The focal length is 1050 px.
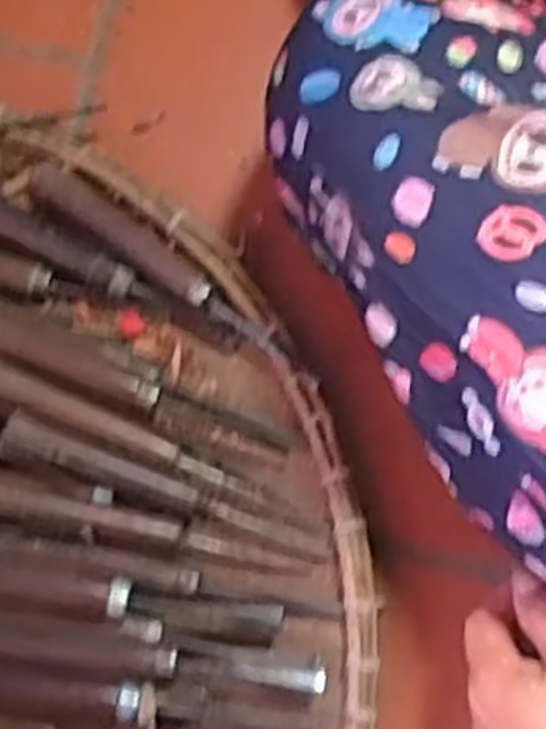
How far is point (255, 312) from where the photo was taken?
0.525 meters

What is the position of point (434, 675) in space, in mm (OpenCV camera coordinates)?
(76, 145, 509)

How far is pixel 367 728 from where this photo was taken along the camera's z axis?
1.584 feet

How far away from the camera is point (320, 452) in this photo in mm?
511

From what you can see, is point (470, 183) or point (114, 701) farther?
point (114, 701)

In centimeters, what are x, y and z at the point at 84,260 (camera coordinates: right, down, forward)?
(-9.6, -5.3, 53.4)

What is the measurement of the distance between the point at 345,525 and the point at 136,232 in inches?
7.04

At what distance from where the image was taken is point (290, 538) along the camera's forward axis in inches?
20.47

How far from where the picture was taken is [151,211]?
0.537 metres

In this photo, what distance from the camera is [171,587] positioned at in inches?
19.83

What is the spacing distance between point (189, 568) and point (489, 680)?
162 mm

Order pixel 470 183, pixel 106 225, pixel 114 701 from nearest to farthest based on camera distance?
pixel 470 183 → pixel 114 701 → pixel 106 225

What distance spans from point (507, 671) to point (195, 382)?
214 millimetres

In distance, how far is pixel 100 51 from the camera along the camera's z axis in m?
0.566

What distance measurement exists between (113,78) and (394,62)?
21.2 cm

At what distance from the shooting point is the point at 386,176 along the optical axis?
39.6 centimetres

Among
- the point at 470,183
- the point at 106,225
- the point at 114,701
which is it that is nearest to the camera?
the point at 470,183

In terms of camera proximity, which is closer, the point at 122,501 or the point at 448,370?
the point at 448,370

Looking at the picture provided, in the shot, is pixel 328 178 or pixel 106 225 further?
pixel 106 225

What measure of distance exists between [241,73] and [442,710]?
1.113 ft

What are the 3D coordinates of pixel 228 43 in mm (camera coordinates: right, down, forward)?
(-25, -178, 571)

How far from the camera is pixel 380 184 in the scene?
1.306 feet

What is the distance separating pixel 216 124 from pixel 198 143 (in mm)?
14
